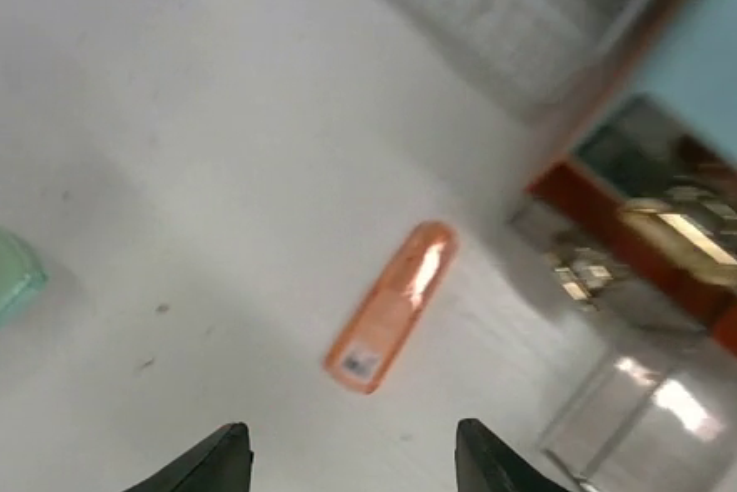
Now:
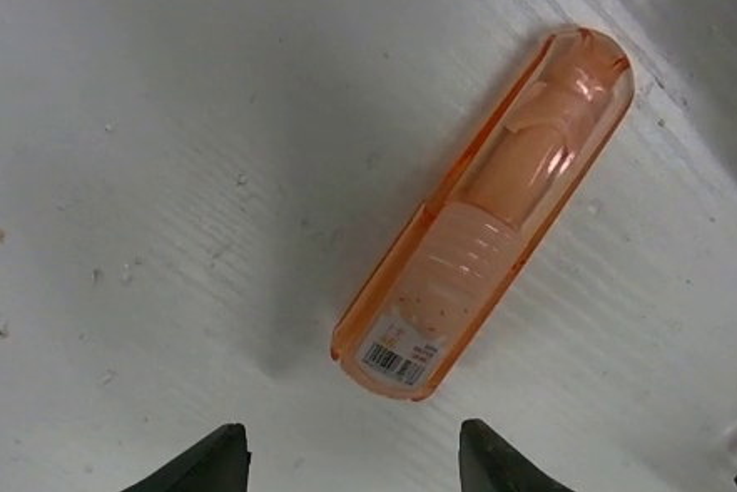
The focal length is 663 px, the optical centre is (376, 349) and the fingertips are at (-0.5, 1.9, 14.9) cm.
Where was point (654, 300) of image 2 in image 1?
[484, 342]
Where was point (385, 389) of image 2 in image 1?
[350, 383]
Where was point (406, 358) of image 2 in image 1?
[363, 364]
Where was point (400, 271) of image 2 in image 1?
[360, 319]
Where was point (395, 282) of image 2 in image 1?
[358, 325]
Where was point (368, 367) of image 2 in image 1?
[343, 369]
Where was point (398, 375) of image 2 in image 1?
[358, 373]
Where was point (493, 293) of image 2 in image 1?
[404, 332]
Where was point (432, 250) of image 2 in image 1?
[375, 309]
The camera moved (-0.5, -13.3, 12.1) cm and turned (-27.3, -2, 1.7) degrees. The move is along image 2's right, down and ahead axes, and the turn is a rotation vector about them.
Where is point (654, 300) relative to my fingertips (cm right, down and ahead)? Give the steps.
Same point in image 1: (484, 342)
Lens distortion: small
Without the rotation = (484, 342) rotated by (27.3, 2, -1.7) degrees = (519, -8)
Shift in y = -8 - 300 = -308 px
Pixels from centre = -8 - 349 = -357 px
Depth = (focal length * move down - pixels from centre * move ahead) / shift = (663 * (-13.3) - (-357) * 12.1) / (-308) = (-8817.9 - (-4319.7)) / (-308) = -4498.2 / (-308) = 14.6 cm
Right of the camera = (x - centre x) * depth / focal length = (654 - 376) * 14.6 / 663 = 6.1 cm
Down from the camera = (y - centre y) * depth / focal length = (300 - 349) * 14.6 / 663 = -1.1 cm
From the fingertips = (right, down, depth) - fingertips = (6.1, -1.1, 14.6) - (-0.5, 1.9, 14.9) = (6.6, -3.0, -0.3) cm
Between the fingers? no
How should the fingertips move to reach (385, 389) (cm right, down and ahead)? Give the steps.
Same point in image 1: (350, 383)
Lens distortion: small
Without the rotation = (350, 383) rotated by (27.3, 2, -1.7) degrees = (368, 49)
Shift in y = 49 - 389 = -340 px
Pixels from centre = 49 - 349 = -300 px
Depth = (focal length * move down - pixels from centre * move ahead) / shift = (663 * (-13.3) - (-300) * 12.1) / (-340) = (-8817.9 - (-3630)) / (-340) = -5187.9 / (-340) = 15.3 cm
Right of the camera = (x - centre x) * depth / focal length = (385 - 376) * 15.3 / 663 = 0.2 cm
Down from the camera = (y - centre y) * depth / focal length = (389 - 349) * 15.3 / 663 = 0.9 cm
From the fingertips = (right, down, depth) - fingertips = (0.2, 0.9, 15.3) - (-0.5, 1.9, 14.9) = (0.7, -1.0, 0.4) cm
Between the fingers? maybe
